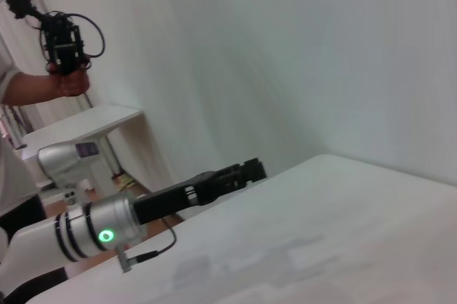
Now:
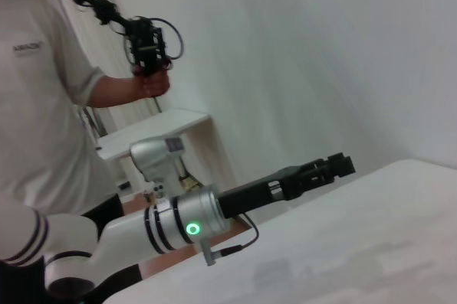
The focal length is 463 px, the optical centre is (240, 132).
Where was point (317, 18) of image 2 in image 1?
[239, 19]
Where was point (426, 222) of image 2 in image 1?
[336, 217]
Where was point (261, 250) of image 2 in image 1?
[183, 250]
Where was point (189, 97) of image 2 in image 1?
[121, 93]
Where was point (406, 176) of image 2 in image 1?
[321, 172]
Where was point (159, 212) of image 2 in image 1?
[71, 219]
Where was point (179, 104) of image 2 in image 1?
[110, 100]
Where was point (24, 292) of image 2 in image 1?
out of view
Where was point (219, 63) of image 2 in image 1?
[149, 59]
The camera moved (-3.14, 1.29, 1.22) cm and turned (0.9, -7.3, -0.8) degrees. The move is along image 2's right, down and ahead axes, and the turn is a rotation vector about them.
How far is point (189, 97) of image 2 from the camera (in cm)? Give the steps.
Match in image 1: (121, 93)
Lens distortion: small
With the camera's turn undone = (121, 93) rotated by (-0.9, 7.3, 0.8) degrees = (183, 100)
Shift in x = 183 - 189 = -6 px, too small to triangulate
Estimated depth: about 217.2 cm
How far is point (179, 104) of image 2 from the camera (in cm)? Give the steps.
Match in image 1: (110, 100)
Lens distortion: small
With the camera's turn undone = (110, 100) rotated by (-0.9, 7.3, 0.8) degrees = (172, 107)
Shift in x = 172 - 179 = -7 px, too small to triangulate
Estimated depth: about 243.6 cm
